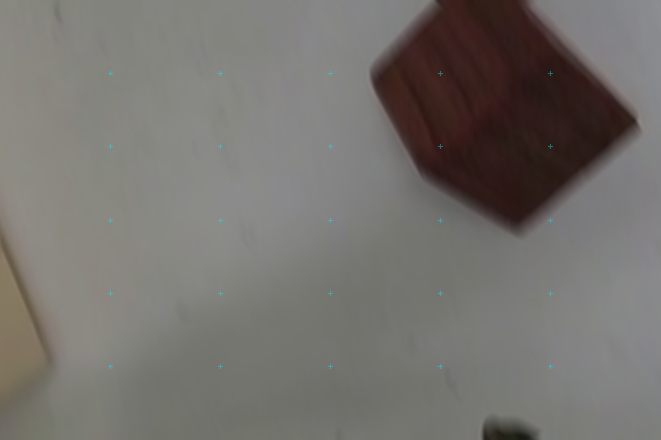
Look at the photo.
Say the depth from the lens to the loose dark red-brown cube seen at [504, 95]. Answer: Roughly 155 millimeters.
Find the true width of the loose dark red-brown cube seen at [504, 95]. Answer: Something like 40 millimeters.
